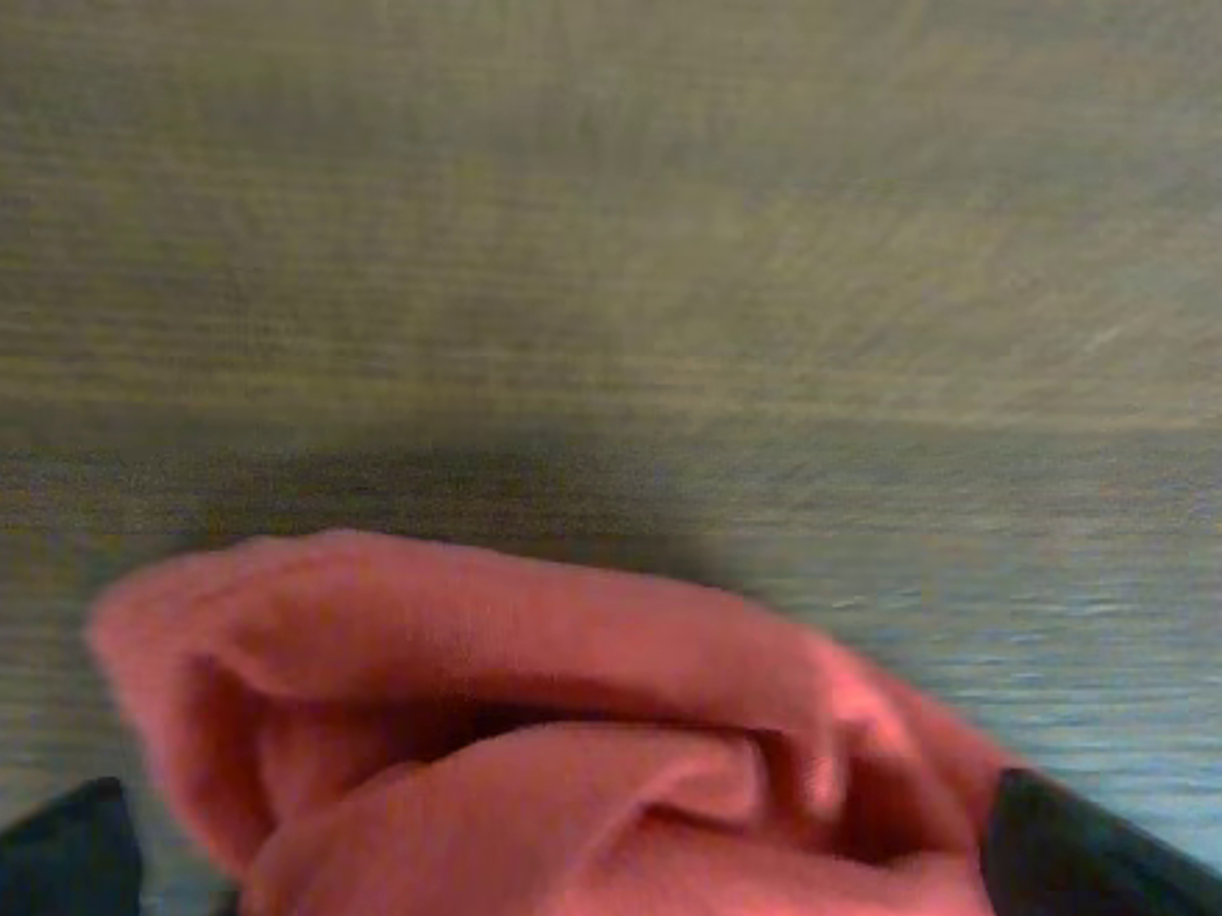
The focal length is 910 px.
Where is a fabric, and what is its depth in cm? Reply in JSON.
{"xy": [549, 780], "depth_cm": 11.6}
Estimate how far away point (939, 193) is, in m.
0.151
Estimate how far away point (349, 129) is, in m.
0.146
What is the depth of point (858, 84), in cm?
15.1
